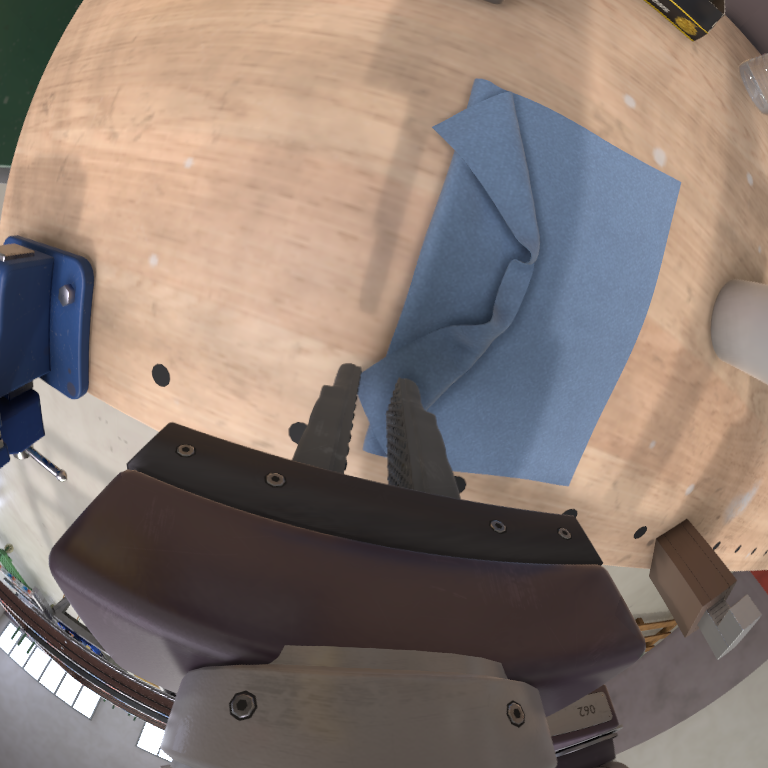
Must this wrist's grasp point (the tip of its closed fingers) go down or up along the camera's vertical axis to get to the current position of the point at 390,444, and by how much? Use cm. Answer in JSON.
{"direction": "down", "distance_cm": 2.3}

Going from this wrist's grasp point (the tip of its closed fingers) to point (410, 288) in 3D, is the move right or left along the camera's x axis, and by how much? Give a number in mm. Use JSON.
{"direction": "right", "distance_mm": 21}

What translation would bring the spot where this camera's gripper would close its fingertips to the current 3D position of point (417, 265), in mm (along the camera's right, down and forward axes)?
(24, -72, 0)

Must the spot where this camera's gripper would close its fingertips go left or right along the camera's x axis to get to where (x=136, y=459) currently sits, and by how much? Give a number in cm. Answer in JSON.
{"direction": "left", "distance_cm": 4.4}

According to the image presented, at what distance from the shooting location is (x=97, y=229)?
18.2 centimetres

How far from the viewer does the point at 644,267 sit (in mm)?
182

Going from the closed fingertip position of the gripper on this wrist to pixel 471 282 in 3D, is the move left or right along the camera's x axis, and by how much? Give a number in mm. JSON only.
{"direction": "right", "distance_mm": 57}

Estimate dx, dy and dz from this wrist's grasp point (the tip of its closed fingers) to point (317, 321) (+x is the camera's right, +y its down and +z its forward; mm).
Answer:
(-36, -43, 21)

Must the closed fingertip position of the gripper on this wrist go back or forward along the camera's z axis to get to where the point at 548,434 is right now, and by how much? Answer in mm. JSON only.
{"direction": "forward", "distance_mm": 44}

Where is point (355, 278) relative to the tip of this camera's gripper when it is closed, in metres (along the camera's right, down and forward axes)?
(-0.012, -0.067, 0.011)

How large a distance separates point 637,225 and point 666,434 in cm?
18.1

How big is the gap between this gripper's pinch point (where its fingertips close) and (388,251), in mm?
83

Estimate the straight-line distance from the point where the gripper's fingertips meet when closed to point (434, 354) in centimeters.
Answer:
4.6

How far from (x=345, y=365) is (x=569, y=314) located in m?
0.148

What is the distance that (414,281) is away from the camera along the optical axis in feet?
0.618

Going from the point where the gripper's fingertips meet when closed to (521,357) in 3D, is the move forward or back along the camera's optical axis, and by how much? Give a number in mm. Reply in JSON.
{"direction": "forward", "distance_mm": 24}

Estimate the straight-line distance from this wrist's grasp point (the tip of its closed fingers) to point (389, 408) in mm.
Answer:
12

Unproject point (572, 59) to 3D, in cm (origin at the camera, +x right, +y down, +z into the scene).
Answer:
(13.0, -22.3, 13.2)

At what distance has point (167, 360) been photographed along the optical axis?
0.717ft

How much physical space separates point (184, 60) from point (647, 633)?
4.303 meters
